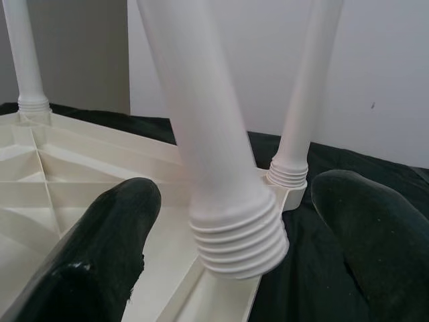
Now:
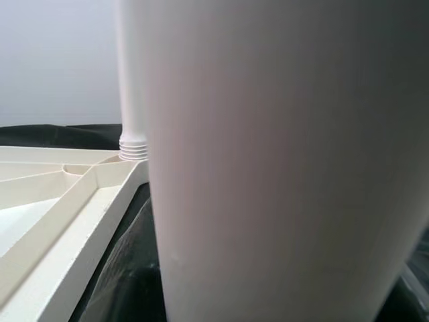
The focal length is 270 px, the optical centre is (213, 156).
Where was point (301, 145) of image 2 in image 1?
out of view
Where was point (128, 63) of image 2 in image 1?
[304, 90]
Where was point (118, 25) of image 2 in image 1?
[304, 49]
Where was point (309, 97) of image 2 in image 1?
out of view
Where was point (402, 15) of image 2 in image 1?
out of view
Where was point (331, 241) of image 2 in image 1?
out of view
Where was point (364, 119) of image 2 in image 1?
out of view
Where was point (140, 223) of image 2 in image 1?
on the gripper
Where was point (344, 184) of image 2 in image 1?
out of view
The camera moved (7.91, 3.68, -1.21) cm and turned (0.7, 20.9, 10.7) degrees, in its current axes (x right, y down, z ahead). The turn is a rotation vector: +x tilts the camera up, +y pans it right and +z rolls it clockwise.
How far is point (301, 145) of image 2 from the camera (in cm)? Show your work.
Match in image 1: out of view, so can't triangulate
Estimated depth ≈ 4.8 cm
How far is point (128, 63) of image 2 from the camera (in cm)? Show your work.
Match in image 1: (304, 90)
Lens distortion: small
With the camera's turn undone = (304, 90) rotated by (-0.7, -20.9, -10.7) degrees = (190, 90)
Parallax in x = 190 - 128 = 62 px
Pixels from centre = 190 - 213 = -23 px
Depth = (focal length * move right - pixels from centre * move ahead) / parallax = (270 * 7.91 - (-23) * (-1.21)) / 62 = (2135.7 - 27.83) / 62 = 2107.87 / 62 = 34.0 cm
